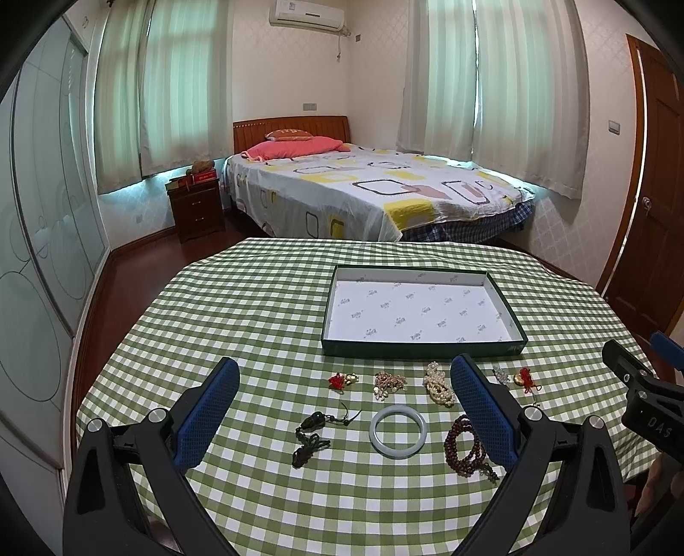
Pixel 124,311 is at a depth of 1.2 m.
Pixel 403,320 is at a depth of 0.4 m.
Pixel 394,113 is at a depth of 2.2 m.
Pixel 196,168 is at a depth of 1.8 m.
Pixel 243,216 is at a depth of 2.4 m.
Pixel 335,103 is at a depth of 2.5 m.
Pixel 389,440 sits 0.3 m from the camera.
